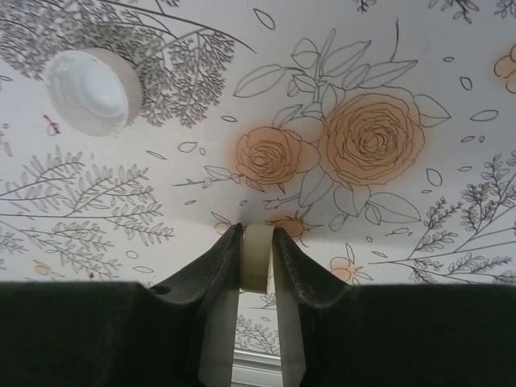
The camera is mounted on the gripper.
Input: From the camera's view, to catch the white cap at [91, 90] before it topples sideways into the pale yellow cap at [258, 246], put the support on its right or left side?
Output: right
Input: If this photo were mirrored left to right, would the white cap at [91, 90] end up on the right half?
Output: yes
